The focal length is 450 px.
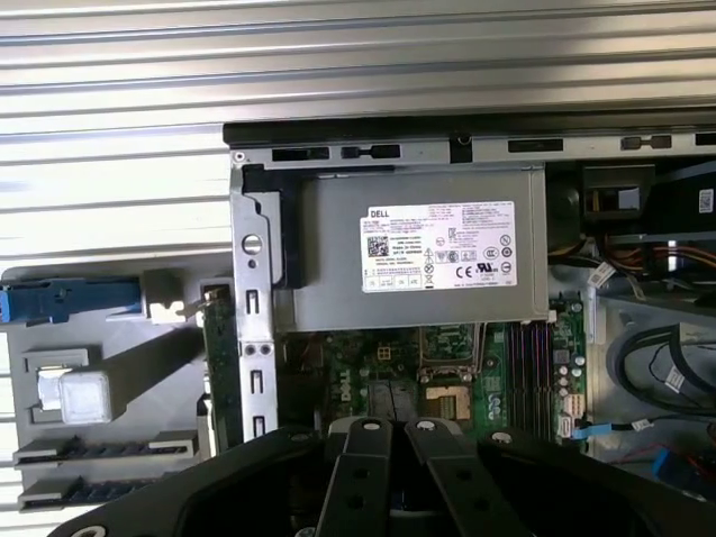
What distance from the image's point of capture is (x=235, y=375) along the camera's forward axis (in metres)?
0.337

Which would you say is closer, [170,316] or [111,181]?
[170,316]

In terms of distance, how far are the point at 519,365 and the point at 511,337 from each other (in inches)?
0.97

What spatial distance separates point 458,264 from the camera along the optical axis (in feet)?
0.735

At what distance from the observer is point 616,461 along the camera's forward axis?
15.31 inches

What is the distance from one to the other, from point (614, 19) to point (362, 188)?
30.8cm

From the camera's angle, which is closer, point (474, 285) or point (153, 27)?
point (474, 285)

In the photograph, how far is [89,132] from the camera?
0.373m

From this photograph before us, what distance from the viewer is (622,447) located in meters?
0.388

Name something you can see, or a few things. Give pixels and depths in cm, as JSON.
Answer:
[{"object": "ram", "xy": [219, 358], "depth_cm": 31.3}]

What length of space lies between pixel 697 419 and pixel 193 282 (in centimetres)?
44.1

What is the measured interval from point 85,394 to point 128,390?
0.087 ft

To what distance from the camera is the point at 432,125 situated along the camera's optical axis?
0.692 ft

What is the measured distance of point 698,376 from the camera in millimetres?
353

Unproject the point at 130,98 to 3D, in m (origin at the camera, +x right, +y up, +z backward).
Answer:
(-0.191, 0.143, -0.372)

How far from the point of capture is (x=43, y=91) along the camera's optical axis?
0.371 m

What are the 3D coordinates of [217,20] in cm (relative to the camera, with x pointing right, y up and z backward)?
(-11.7, 20.7, -36.9)

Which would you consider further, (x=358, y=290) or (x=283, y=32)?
(x=283, y=32)
